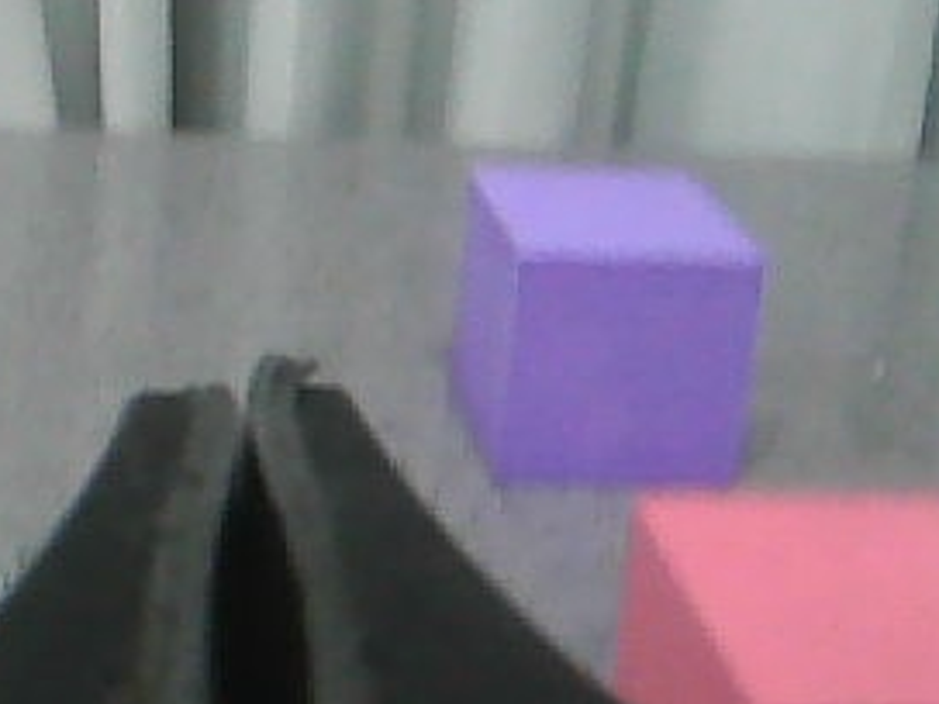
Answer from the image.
### the purple cube broader than 12 cm
Write 1 for yes and 0 for no.
0

